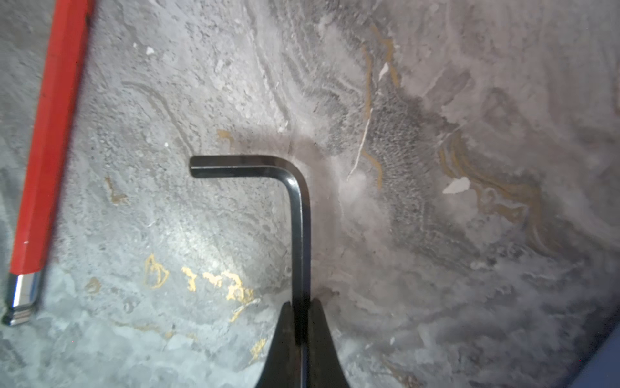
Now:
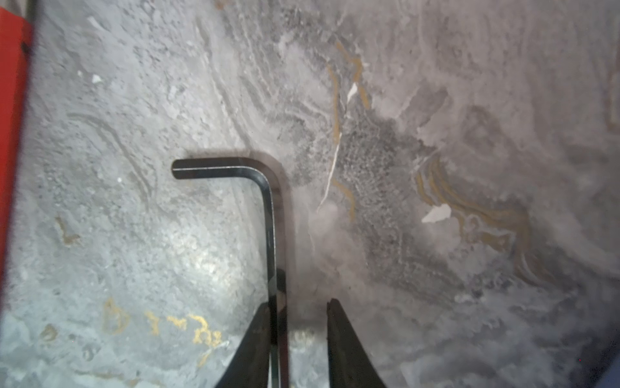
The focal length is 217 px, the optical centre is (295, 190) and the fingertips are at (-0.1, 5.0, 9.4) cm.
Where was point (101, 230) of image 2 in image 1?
[146, 191]
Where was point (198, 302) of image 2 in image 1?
[233, 260]
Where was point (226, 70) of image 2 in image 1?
[269, 46]
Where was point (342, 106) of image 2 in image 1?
[374, 84]
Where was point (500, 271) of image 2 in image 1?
[513, 241]
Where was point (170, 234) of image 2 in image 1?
[210, 196]
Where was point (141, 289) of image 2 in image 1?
[181, 247]
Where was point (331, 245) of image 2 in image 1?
[359, 212]
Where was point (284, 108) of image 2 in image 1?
[321, 84]
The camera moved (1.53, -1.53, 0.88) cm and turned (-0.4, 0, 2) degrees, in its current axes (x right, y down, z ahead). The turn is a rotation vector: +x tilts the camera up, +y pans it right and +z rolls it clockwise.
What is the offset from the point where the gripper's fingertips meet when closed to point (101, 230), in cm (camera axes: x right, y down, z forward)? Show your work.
Same point in image 1: (146, 191)
Lens distortion: small
With the camera's turn undone = (146, 191) rotated by (0.4, 0, -2) degrees = (146, 195)
Disparity in x = 146 - 101 = 45 px
Pixels from centre = 146 - 295 = -149 px
Depth = (focal length * move right - pixels from centre * move ahead) / disparity = (217 * 1.53 - (-149) * 0.88) / 45 = (332.01 - (-131.12)) / 45 = 463.13 / 45 = 10.3 cm
Right of the camera = (x - centre x) * depth / focal length = (101 - 295) * 10.3 / 217 = -9.2 cm
Down from the camera = (y - centre y) * depth / focal length = (230 - 190) * 10.3 / 217 = 1.9 cm
From the fingertips = (right, down, depth) - fingertips = (-9.2, 1.9, 10.3) - (-0.1, 5.0, 9.4) = (-9.1, -3.1, 0.9) cm
Between the fingers? no
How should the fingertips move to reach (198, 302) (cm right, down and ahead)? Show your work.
Same point in image 1: (233, 260)
Lens distortion: small
With the camera's turn undone = (233, 260) rotated by (0.4, 0, -2) degrees = (236, 260)
Disparity in y = 260 - 302 = -42 px
Pixels from centre = 260 - 190 = 70 px
Depth = (focal length * move down - pixels from centre * move ahead) / disparity = (217 * (-1.53) - 70 * 0.88) / (-42) = (-332.01 - 61.6) / (-42) = -393.61 / (-42) = 9.4 cm
Right of the camera: about -4.2 cm
Down from the camera: about 4.5 cm
From the fingertips = (right, down, depth) - fingertips = (-4.2, 4.5, 9.4) - (-0.1, 5.0, 9.4) = (-4.1, -0.5, 0.0) cm
Between the fingers? maybe
